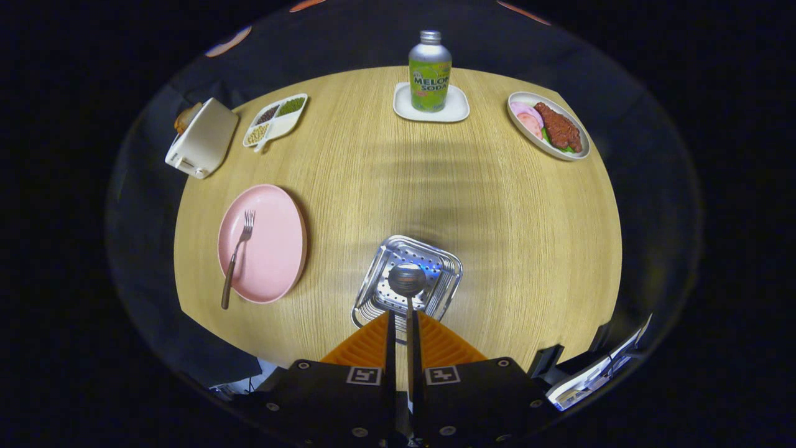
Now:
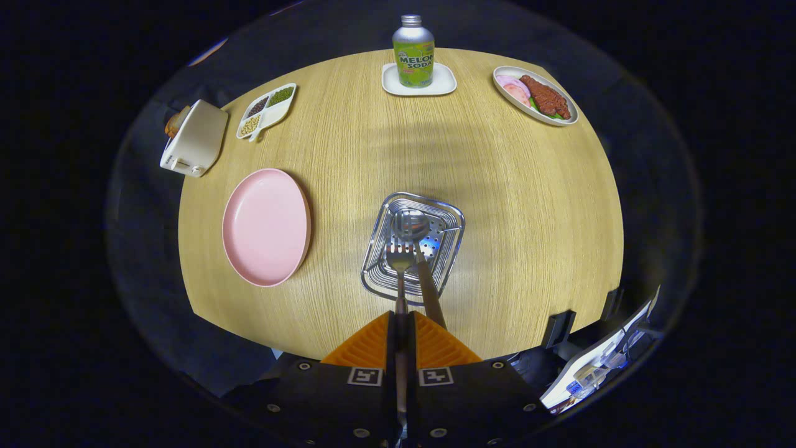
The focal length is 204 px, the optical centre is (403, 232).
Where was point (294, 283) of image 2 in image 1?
[285, 303]
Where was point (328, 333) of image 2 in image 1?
[315, 353]
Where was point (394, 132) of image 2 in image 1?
[400, 160]
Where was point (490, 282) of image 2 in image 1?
[481, 320]
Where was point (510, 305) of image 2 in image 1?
[498, 342]
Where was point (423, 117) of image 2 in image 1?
[431, 146]
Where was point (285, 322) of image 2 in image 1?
[274, 338]
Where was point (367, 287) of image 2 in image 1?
[356, 322]
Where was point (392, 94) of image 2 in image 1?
[403, 118]
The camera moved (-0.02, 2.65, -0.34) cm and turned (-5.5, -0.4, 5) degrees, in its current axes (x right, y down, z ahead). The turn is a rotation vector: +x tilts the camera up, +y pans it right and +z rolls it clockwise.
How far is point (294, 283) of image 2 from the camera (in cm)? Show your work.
Same point in image 1: (285, 303)
Lens distortion: too large to triangulate
Depth by eye ≈ 28.9 cm
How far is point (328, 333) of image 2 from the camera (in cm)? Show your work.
Same point in image 1: (315, 353)
Lens distortion: too large to triangulate
Depth by eye ≈ 28.3 cm
